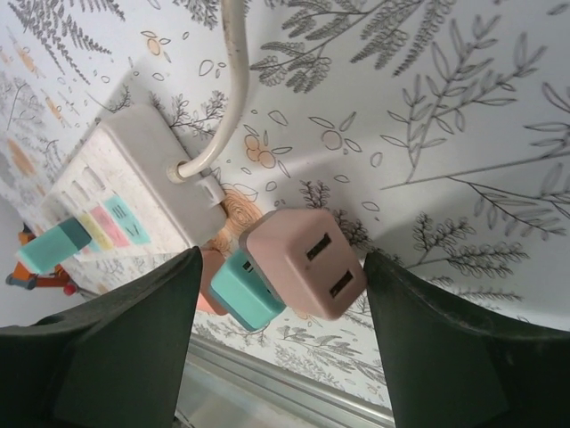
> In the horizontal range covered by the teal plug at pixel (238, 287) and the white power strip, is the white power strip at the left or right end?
Left
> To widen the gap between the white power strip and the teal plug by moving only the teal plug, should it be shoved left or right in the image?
Right
